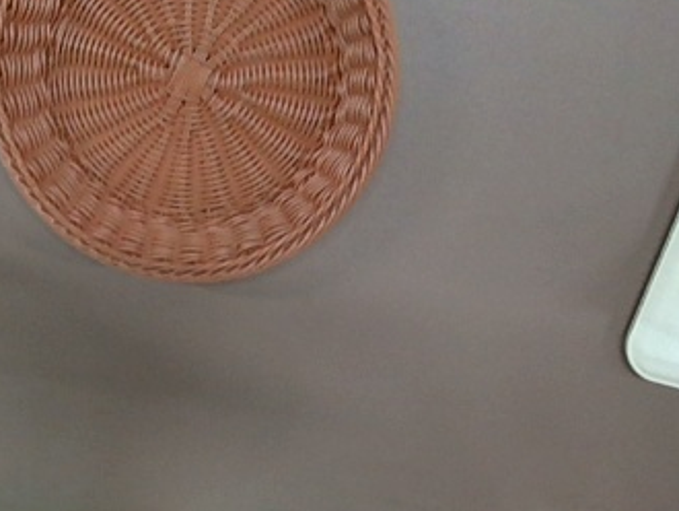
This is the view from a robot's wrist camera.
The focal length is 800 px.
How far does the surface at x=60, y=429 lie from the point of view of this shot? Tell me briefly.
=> Depth: 66.1 cm.
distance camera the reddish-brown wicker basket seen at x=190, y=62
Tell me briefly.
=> Around 59.4 cm.
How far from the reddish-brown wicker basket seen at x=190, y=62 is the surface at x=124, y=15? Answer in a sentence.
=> I'd say 6.0 cm.
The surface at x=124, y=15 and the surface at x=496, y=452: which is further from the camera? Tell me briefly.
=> The surface at x=496, y=452, by depth.
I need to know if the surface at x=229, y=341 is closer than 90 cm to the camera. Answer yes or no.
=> Yes
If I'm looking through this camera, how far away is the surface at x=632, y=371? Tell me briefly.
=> About 70.5 cm from the camera.
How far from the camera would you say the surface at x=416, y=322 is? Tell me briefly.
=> About 67.3 cm.
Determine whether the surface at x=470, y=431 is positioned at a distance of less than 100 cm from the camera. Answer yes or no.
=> Yes
